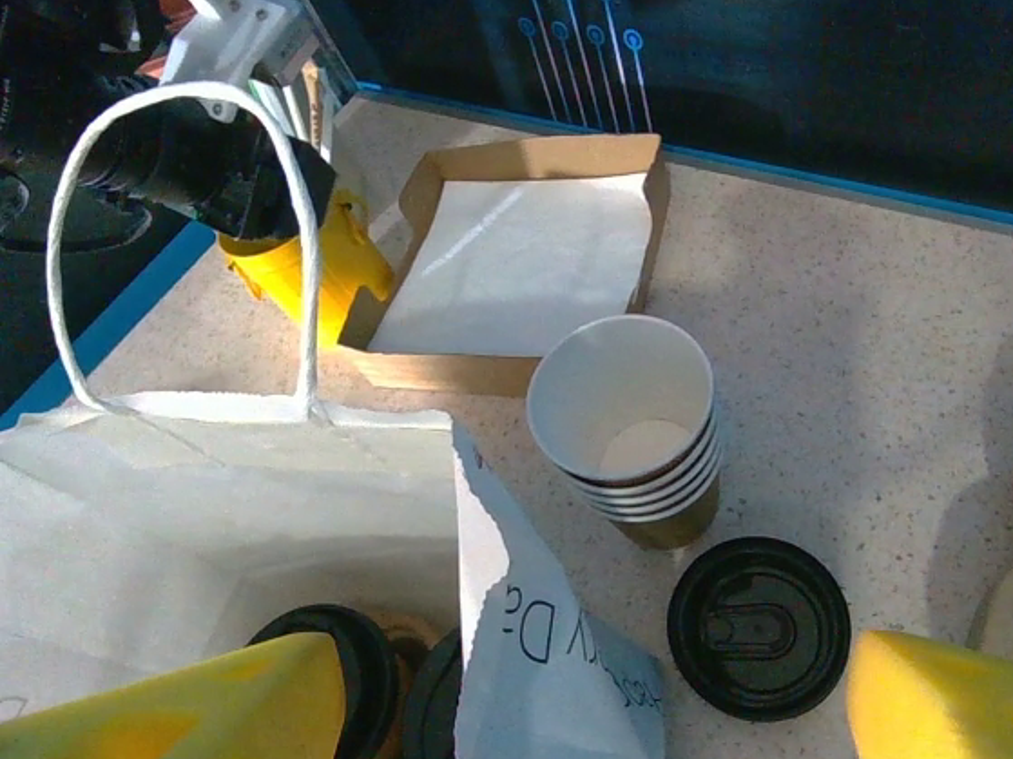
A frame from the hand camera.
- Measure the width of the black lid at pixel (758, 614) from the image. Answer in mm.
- About 89 millimetres.
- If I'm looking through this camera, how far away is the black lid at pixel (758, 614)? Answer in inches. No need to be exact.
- Maybe 15 inches.
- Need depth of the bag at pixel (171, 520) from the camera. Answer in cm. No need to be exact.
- Close to 31 centimetres.
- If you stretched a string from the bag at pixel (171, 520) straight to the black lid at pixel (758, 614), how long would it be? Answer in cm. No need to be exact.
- roughly 29 centimetres
